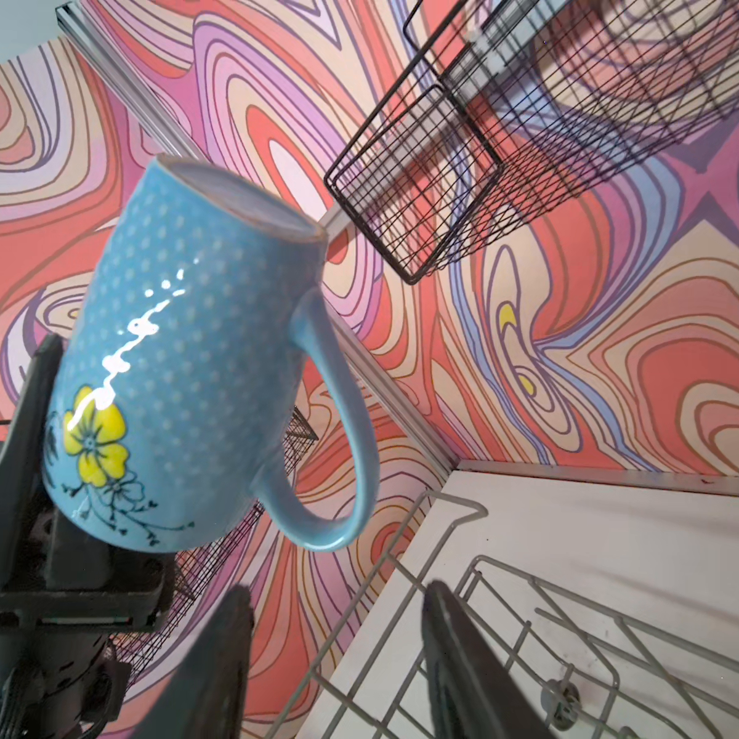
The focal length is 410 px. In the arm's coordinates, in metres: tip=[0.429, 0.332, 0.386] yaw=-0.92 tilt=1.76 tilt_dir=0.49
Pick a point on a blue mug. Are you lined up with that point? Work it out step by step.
Blue mug: pixel (183, 382)
Spot straight below the gripper: below the picture
Error right in the picture ≈ 0.003 m
Error up in the picture ≈ 0.018 m
Picture right, in the arm's axes = (cos(yaw), sin(yaw)) = (cos(-0.92), sin(-0.92)) = (0.606, -0.796)
Picture up, in the arm's axes = (-sin(yaw), cos(yaw)) = (0.796, 0.606)
Move = error right × picture right + error up × picture up = 0.003 × (0.606, -0.796) + 0.018 × (0.796, 0.606) = (0.016, 0.009) m
New position = tip + move = (0.429, 0.332) + (0.016, 0.009) = (0.445, 0.341) m
Length of the move = √(0.016² + 0.009²) = 0.018 m
Lined up (within 0.02 m)? 0.018 < 0.02, so yes
